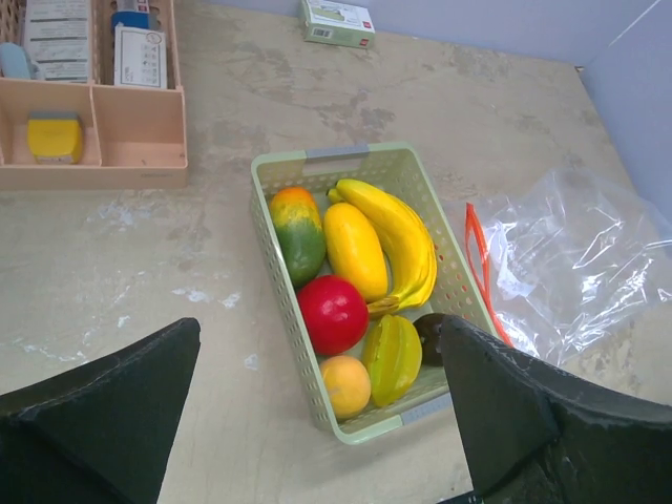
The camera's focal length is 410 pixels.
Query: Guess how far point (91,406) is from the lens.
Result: 8.2cm
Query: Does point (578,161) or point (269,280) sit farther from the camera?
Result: Point (578,161)
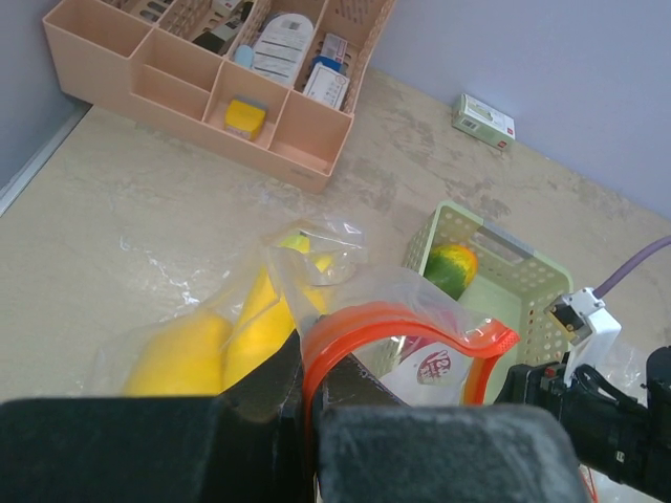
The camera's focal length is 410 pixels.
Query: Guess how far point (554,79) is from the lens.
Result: 66.9cm
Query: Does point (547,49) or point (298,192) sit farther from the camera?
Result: Point (547,49)
